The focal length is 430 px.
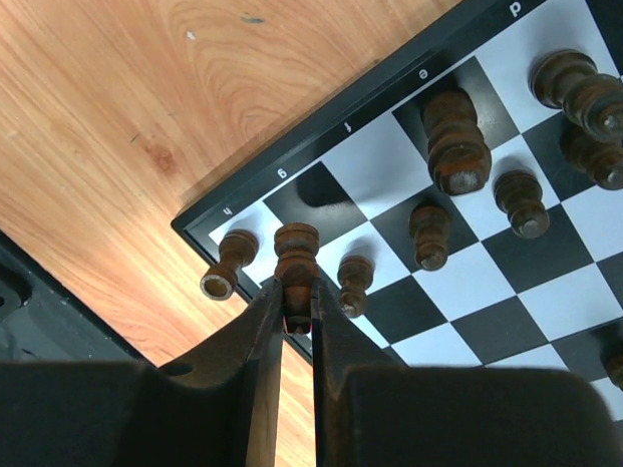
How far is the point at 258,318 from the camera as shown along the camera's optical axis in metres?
0.105

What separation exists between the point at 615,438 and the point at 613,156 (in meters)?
0.118

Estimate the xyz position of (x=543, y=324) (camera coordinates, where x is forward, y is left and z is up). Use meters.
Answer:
(0.186, -0.101, -0.040)

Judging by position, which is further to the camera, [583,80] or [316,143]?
[316,143]

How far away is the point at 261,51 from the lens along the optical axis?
0.535 feet

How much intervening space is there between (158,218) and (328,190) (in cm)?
9.5

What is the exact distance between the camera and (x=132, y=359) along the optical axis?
0.922ft

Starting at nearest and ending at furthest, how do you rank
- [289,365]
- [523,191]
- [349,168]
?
[523,191], [349,168], [289,365]

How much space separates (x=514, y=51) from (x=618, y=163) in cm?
4.6

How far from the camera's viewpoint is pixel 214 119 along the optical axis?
18.1 cm

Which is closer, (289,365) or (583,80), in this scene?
(583,80)

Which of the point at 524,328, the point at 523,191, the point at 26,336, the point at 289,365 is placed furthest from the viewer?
the point at 26,336

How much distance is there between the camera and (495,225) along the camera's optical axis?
0.165m

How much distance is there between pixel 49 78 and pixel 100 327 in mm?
152

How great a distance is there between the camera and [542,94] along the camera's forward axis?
13.1 centimetres

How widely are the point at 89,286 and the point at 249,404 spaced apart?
211 mm

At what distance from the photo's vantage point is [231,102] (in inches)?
6.93

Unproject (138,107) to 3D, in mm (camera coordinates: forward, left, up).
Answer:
(185, 74, 54)

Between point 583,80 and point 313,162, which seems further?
point 313,162

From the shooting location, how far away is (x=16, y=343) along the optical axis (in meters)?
0.286

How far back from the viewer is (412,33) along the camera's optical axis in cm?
15.0

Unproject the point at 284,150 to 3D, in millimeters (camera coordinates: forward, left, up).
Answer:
(166, 10, 32)

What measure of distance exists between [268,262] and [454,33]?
0.384 ft
